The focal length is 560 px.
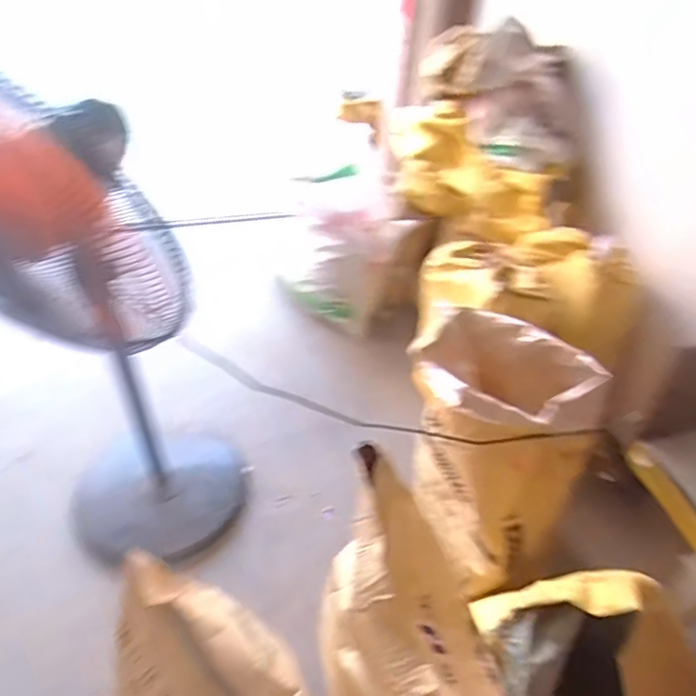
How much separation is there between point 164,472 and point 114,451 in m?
0.187

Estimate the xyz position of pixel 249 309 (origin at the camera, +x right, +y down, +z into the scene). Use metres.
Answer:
(-0.363, -0.141, 2.093)

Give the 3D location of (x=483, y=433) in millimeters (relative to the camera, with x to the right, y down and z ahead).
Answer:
(258, 163, 1077)

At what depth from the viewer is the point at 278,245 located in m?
2.035

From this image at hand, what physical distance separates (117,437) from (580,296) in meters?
1.369

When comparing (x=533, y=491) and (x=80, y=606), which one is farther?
(x=80, y=606)

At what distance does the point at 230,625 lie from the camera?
776mm

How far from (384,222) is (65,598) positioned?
4.805ft

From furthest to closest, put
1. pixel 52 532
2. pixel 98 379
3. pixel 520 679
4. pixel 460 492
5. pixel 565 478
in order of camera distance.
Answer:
pixel 98 379 → pixel 52 532 → pixel 460 492 → pixel 565 478 → pixel 520 679

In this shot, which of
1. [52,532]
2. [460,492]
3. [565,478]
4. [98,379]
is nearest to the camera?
[565,478]

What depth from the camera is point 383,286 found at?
81.11 inches

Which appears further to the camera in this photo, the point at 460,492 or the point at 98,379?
the point at 98,379

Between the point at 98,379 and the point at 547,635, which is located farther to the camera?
the point at 98,379

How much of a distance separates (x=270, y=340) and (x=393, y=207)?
0.666 m

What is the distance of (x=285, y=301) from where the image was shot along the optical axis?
210.2cm

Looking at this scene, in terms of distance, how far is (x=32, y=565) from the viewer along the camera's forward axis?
1434 millimetres

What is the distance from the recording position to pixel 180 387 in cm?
158.8

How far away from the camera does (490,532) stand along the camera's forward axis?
3.792 feet

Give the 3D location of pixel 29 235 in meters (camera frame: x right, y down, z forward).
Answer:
(-0.433, -0.153, 0.770)

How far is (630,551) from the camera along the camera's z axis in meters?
1.519

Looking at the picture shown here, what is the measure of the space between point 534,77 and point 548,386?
47.29 inches

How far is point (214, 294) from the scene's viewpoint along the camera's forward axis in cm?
205.8

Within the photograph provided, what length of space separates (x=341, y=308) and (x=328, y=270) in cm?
15.0
